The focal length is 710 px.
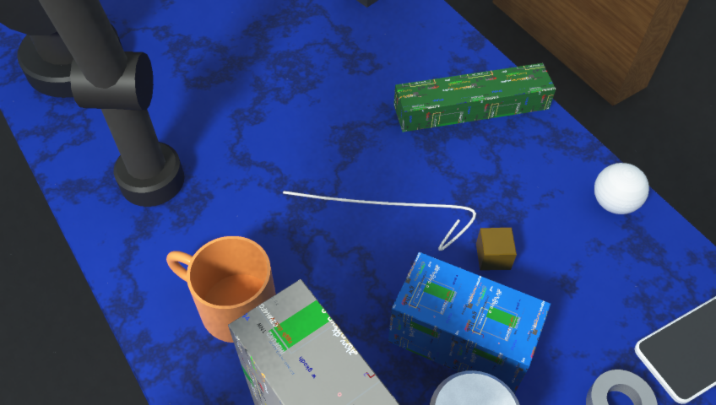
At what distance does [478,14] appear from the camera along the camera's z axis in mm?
2143

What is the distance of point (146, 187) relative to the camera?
0.771 meters

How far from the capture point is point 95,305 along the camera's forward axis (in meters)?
1.581

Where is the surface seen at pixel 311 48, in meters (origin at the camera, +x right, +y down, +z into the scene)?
(-0.062, -0.206, 0.947)

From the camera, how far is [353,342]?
707 millimetres

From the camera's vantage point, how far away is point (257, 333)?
1.554ft

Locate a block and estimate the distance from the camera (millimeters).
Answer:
(496, 248), 732 millimeters

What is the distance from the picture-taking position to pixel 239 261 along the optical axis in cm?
72.3

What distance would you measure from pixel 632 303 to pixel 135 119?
21.29 inches

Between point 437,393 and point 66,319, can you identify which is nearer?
point 437,393

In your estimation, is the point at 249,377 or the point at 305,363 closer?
the point at 305,363

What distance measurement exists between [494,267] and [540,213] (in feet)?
0.315

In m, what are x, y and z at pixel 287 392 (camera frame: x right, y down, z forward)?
(-0.045, 0.121, 0.451)

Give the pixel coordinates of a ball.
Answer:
(621,188)

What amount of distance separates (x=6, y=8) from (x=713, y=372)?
2.729 ft

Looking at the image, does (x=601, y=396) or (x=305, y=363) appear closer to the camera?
(x=305, y=363)

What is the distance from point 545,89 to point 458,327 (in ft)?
1.176

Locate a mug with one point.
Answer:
(225, 280)

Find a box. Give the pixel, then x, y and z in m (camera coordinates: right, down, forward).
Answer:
(466,321), at (0.098, 0.107, 0.639)

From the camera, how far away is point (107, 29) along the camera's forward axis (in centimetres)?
60.6

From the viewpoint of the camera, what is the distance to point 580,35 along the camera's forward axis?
1909 mm
